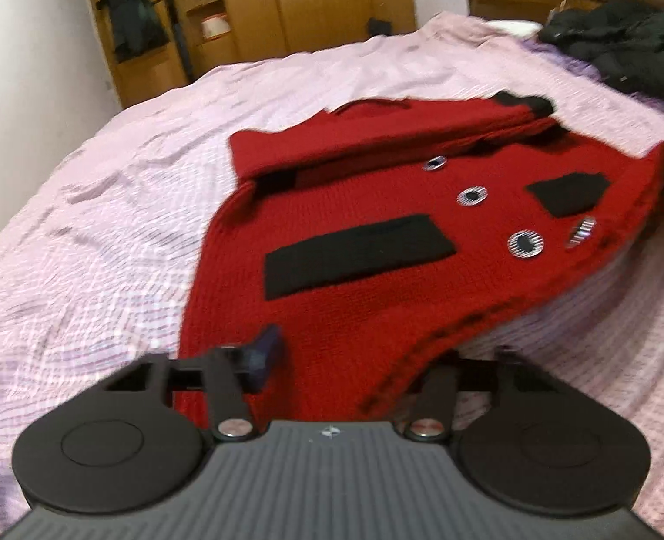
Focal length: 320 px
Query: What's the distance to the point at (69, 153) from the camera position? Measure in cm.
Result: 175.5 cm
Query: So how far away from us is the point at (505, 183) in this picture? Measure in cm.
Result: 25.3 cm
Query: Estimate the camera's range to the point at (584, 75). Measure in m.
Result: 0.565 m
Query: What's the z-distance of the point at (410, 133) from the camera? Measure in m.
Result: 0.306 m
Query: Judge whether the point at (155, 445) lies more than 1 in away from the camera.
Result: Yes
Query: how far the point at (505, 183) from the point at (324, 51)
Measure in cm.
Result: 131.9 cm
